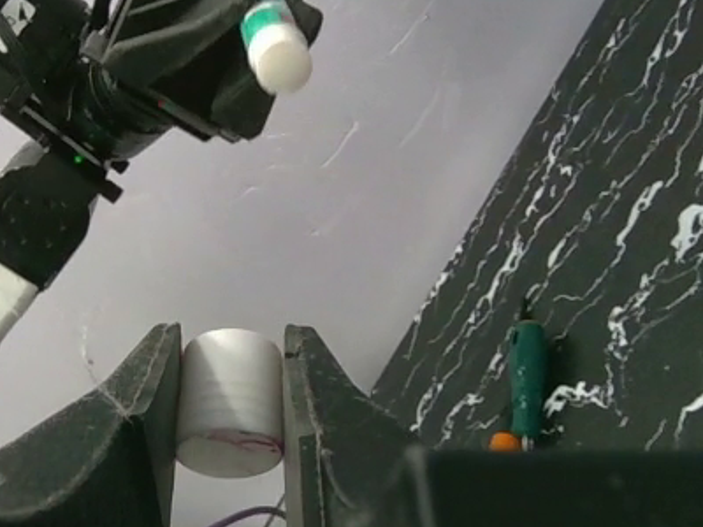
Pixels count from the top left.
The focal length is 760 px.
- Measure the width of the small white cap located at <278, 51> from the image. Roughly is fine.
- 2 centimetres
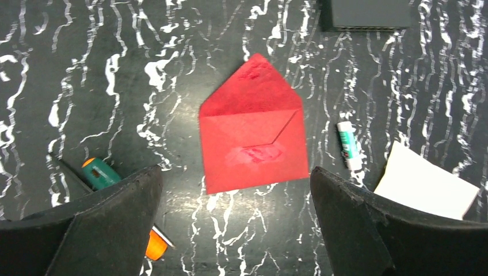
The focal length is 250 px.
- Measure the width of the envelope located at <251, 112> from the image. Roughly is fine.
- 16 centimetres
